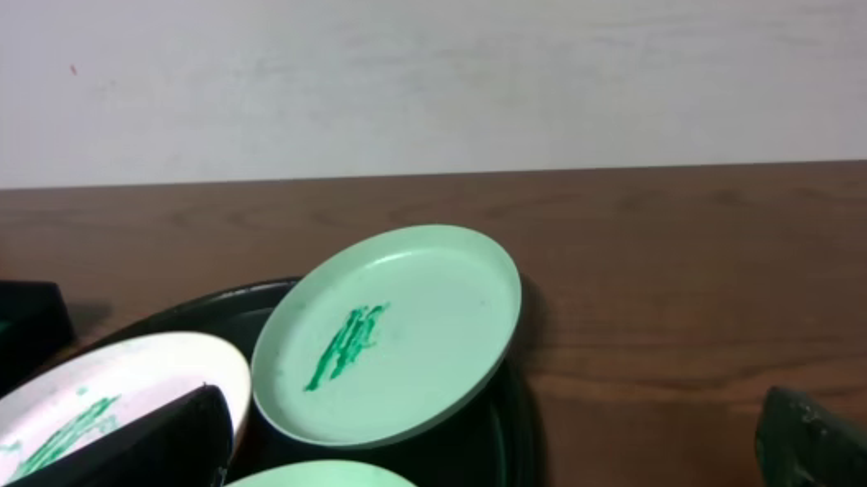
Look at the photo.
Would the part of the white plate near (112, 385) survive a crop that discards the right half of the image?

yes

Should a rope on the white plate near (112, 385) be pulled rightwards to centre it in the frame?

yes

